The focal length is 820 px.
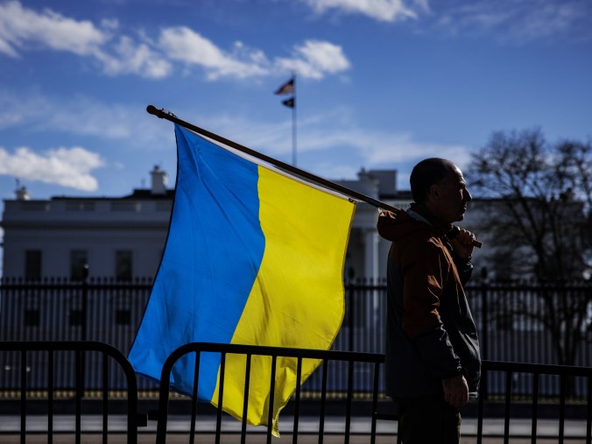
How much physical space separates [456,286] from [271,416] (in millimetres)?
1557

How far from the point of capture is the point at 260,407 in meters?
4.80

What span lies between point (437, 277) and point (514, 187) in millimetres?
29144

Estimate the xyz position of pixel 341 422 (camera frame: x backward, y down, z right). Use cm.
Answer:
(-1407, 345, 79)

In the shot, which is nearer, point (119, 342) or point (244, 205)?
point (244, 205)

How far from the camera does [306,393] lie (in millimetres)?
19361

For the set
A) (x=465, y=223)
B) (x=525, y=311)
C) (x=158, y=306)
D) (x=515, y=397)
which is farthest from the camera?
(x=465, y=223)

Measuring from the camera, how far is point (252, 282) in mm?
4842

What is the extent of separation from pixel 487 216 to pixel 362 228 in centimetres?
1746

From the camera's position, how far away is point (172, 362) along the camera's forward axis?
14.9ft

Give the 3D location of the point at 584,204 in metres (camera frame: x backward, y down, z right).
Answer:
(-31.67, -0.68, 11.14)

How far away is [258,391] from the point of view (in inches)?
189

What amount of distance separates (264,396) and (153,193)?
58.7m

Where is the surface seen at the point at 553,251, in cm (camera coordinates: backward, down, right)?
(-3254, 118, 1020)

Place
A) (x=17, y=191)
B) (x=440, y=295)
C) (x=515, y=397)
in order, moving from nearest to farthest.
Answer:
1. (x=440, y=295)
2. (x=515, y=397)
3. (x=17, y=191)

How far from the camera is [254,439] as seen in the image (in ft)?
36.7

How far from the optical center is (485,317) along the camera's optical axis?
17.2 metres

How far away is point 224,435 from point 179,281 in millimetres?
7528

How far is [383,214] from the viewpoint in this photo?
3.87m

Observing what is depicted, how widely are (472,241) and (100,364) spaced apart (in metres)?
23.2

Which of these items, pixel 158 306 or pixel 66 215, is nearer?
pixel 158 306

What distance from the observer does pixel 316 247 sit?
4911 mm

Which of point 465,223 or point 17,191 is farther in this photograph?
point 17,191
